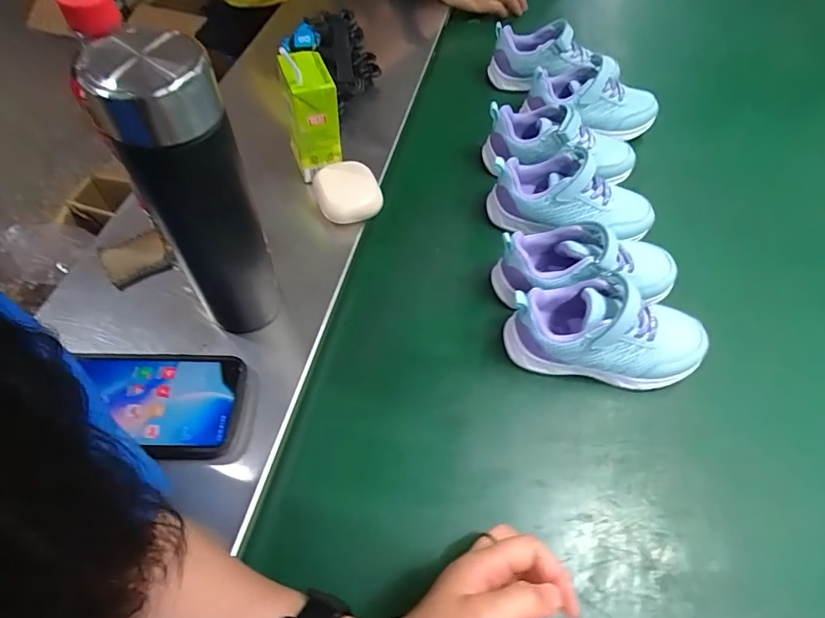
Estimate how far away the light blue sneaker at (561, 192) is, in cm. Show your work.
Edge pixels: (486, 199), (654, 211)
Physical span parallel to the image plane ≈ 17.6 cm
Span in pixels = sqrt((654 - 486)^2 + (211 - 199)^2) = 168 px
Focal length ≈ 480 px
Distance from the camera = focal length * physical span / span in pixels = 480 * 17.6 / 168 = 50.3 cm
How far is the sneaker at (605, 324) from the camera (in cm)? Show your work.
Edge pixels: (507, 319), (706, 354)
Physical span parallel to the image plane ≈ 17.5 cm
Span in pixels = sqrt((706 - 507)^2 + (354 - 319)^2) = 202 px
Distance from the camera = focal length * physical span / span in pixels = 480 * 17.5 / 202 = 41.6 cm
